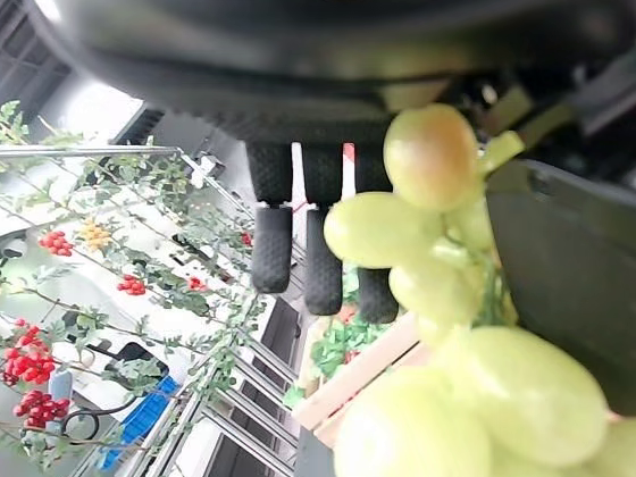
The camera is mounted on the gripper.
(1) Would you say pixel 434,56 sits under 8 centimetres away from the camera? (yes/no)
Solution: Yes
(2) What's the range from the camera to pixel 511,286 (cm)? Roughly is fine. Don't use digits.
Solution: Seven centimetres
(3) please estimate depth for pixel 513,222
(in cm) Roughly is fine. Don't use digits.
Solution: Six centimetres
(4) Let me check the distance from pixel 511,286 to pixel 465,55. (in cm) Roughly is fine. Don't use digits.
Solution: Five centimetres
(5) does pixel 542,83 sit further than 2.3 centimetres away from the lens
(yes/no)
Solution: Yes
